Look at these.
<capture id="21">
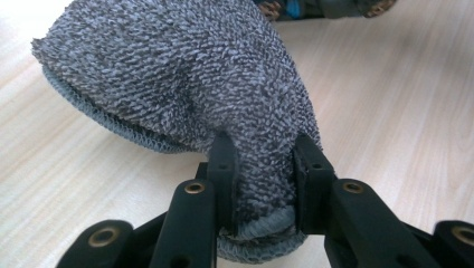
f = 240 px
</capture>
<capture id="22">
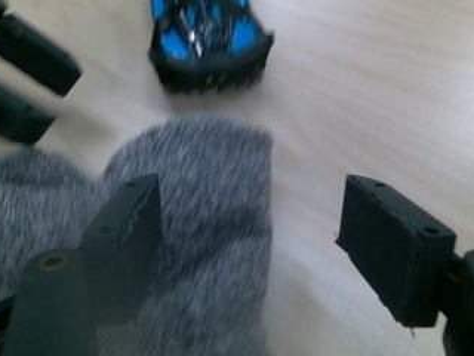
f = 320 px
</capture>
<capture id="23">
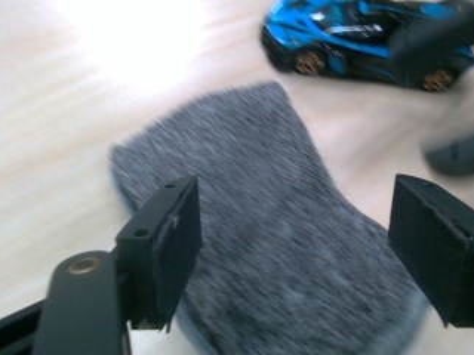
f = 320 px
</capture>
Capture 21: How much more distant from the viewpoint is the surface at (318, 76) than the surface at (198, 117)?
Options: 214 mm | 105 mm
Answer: 105 mm
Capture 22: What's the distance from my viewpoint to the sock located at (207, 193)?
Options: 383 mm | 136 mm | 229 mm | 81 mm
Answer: 136 mm
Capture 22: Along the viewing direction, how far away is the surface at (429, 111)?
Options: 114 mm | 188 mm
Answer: 188 mm
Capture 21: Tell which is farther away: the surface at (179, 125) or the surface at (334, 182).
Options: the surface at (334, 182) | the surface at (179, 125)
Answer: the surface at (179, 125)
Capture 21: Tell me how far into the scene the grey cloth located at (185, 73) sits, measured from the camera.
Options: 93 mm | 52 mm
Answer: 93 mm
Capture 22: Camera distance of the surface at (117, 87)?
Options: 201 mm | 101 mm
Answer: 201 mm
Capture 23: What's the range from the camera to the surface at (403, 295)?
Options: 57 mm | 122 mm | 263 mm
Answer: 122 mm
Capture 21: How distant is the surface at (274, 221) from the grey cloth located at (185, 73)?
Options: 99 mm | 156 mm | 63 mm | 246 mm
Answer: 63 mm
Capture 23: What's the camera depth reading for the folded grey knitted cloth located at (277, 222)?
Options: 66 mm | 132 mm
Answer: 132 mm
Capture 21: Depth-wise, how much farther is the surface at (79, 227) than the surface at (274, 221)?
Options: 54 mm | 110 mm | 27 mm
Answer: 54 mm
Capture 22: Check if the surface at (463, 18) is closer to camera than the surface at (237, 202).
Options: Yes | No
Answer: No
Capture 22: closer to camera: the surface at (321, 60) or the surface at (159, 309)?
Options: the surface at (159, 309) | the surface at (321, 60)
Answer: the surface at (159, 309)
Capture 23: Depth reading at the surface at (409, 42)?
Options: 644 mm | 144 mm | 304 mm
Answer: 144 mm
